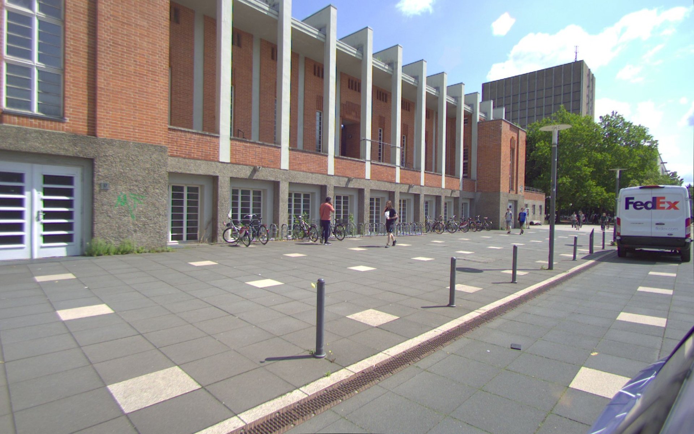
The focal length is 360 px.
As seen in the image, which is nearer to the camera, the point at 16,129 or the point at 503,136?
the point at 16,129

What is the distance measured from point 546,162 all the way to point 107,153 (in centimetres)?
6382

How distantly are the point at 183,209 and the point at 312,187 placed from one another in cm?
647

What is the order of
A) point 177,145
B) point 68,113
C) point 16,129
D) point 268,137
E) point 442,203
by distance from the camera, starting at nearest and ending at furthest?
point 16,129 < point 68,113 < point 177,145 < point 268,137 < point 442,203

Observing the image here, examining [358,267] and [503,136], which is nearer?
[358,267]

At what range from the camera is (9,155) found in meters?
8.51

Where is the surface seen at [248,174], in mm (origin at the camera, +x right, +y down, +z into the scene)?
(-3954, -1545, 15168)

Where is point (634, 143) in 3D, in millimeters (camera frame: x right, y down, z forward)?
(46323, -10529, 56925)

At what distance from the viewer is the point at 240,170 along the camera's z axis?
48.7 ft

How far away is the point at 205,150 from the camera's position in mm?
13759

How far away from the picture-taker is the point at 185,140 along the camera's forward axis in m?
13.2

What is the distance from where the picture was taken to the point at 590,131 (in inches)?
2137

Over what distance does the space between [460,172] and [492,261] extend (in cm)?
1921

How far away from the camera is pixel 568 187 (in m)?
53.1

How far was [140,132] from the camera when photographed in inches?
405

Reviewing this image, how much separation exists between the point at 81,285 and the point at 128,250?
3835 millimetres

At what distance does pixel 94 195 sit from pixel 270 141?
1022 centimetres

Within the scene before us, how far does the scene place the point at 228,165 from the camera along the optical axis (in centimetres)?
1449

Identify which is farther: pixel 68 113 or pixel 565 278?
pixel 68 113

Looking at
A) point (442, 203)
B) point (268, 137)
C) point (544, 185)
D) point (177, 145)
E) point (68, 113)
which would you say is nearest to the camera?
point (68, 113)

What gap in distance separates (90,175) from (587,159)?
202ft

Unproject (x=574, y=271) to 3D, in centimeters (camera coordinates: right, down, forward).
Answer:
(622, 150, 960)

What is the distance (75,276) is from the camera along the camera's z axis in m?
7.03
